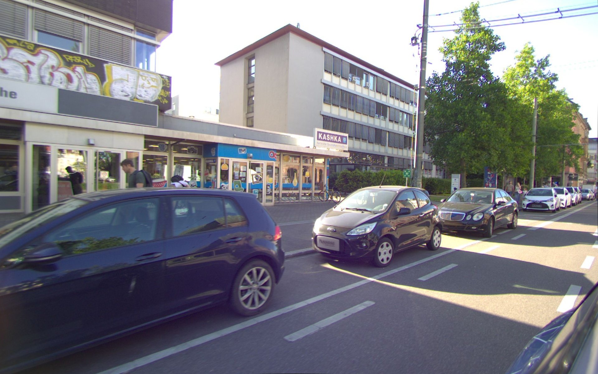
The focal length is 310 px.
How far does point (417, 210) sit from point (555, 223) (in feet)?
31.8

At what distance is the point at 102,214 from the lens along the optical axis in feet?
9.06

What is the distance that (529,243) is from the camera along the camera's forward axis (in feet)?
26.4

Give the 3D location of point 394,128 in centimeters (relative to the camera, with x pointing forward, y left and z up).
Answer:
(4311, -1392, 732)

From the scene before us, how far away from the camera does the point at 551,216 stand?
1526 centimetres

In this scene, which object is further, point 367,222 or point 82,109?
point 82,109

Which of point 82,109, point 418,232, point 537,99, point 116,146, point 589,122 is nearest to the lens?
point 418,232

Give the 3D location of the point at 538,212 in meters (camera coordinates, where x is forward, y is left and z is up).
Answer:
(17.34, -13.68, -1.58)

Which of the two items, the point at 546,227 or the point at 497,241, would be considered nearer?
the point at 497,241

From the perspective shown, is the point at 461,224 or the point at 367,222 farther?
the point at 461,224

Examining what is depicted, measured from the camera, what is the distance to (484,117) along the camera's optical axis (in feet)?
70.5

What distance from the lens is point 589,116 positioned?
249 feet

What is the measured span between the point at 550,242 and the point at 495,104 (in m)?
20.9

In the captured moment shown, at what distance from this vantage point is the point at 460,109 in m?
22.7

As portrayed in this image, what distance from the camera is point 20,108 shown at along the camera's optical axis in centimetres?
897

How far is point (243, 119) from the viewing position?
1406 inches

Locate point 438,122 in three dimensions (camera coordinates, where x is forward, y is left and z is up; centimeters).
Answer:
(2587, -1201, 486)

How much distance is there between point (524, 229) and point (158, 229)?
11.5 metres

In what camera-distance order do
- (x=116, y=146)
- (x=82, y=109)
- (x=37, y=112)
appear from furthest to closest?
(x=116, y=146) > (x=82, y=109) > (x=37, y=112)

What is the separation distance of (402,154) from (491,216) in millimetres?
37224

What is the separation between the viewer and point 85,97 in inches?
395

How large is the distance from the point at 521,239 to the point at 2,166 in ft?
64.5

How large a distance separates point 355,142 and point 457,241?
30091 millimetres
